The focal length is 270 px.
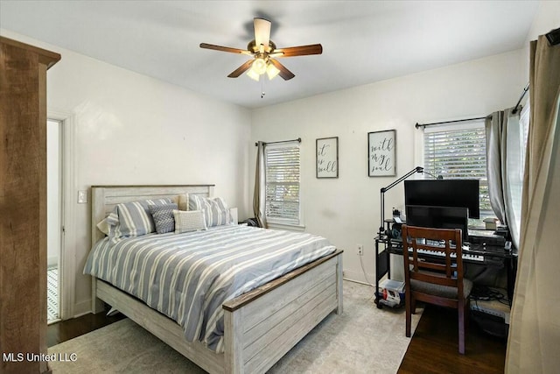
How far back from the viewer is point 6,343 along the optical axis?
66 cm

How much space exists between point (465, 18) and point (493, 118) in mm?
1056

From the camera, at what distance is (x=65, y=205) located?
8.97ft

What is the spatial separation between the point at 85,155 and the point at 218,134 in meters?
1.88

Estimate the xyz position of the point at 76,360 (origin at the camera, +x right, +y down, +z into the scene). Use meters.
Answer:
(-1.56, 1.32, 2.05)

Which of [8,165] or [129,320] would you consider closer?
[8,165]

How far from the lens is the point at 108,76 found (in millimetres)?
3027

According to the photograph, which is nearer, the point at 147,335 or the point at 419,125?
the point at 147,335

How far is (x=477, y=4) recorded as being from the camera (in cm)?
204

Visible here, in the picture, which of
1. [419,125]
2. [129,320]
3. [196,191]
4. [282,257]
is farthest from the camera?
[196,191]

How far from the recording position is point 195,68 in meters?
3.18

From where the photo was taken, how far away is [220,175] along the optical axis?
4367 millimetres

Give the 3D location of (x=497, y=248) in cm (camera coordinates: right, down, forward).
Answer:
(190, 53, 234)

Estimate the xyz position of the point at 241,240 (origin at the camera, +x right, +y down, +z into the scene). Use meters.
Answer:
(-0.37, 0.52, 2.63)

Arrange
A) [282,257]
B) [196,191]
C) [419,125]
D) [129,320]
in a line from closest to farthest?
[282,257] → [129,320] → [419,125] → [196,191]

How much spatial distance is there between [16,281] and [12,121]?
40 centimetres

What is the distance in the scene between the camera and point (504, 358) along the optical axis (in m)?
2.03

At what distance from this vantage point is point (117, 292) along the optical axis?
8.20 feet

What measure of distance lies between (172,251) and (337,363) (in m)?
1.53

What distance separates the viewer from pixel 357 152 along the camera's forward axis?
3.75 meters

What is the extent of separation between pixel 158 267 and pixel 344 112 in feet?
10.1

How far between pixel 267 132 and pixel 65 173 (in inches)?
113

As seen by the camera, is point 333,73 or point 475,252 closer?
point 475,252
